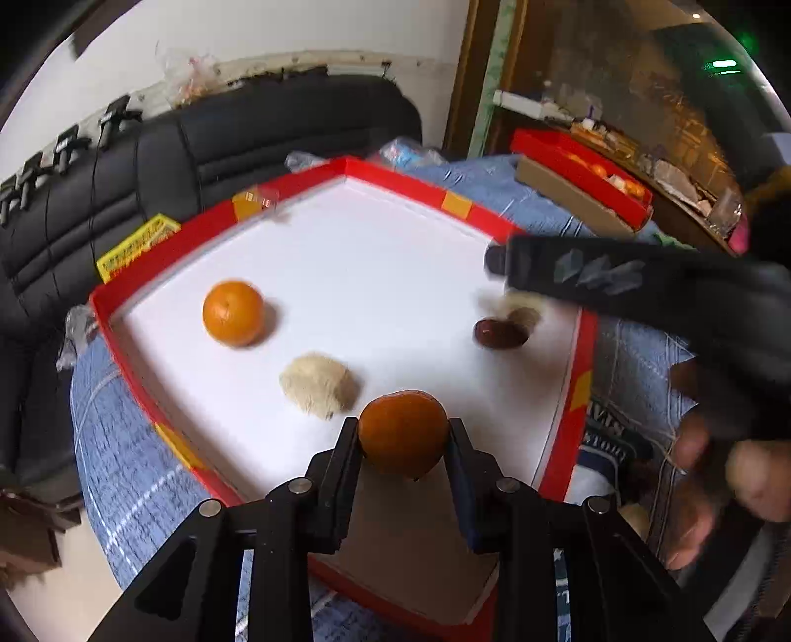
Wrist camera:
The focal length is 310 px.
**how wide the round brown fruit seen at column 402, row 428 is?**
3.2 cm

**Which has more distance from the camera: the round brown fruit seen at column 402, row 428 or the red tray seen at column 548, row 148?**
The red tray

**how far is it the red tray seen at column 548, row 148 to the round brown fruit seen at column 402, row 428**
46.0 cm

